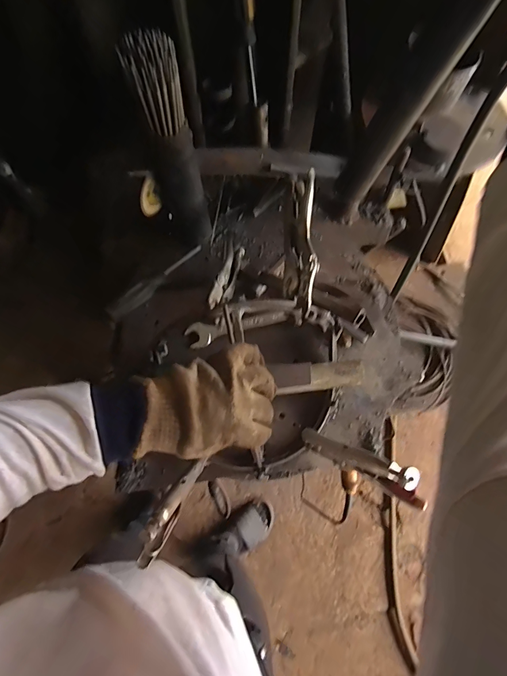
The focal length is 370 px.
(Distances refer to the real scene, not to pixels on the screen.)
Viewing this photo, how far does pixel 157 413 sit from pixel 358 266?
40.6cm

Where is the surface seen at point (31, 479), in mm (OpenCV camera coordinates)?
(-170, 108, 285)

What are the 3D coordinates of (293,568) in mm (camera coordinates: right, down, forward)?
(127, 732, 1180)

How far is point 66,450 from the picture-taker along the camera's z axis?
29.2cm

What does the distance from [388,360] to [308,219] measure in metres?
0.230

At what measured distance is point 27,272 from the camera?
1.590 m

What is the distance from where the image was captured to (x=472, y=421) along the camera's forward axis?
0.700ft

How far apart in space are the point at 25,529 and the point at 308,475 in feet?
3.063

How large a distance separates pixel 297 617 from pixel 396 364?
1.006 metres

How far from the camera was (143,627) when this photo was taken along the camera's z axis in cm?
29.9

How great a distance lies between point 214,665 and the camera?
286mm

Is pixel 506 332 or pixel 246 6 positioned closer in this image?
pixel 506 332

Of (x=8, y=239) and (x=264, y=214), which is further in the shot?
(x=8, y=239)

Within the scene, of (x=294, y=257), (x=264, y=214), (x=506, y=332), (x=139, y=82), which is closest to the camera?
(x=506, y=332)

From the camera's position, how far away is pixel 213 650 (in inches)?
12.00

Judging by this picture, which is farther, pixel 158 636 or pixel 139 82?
pixel 139 82

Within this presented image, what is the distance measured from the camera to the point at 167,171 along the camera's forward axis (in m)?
0.481

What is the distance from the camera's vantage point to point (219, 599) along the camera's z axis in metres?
0.467

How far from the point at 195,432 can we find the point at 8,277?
5.209 feet

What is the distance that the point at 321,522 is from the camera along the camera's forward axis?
3.989ft

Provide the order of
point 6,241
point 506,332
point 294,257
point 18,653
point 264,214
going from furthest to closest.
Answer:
1. point 6,241
2. point 264,214
3. point 294,257
4. point 18,653
5. point 506,332

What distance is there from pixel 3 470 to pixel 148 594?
0.181m

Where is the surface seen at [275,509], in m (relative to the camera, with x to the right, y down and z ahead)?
(0.072, 0.568, 1.236)
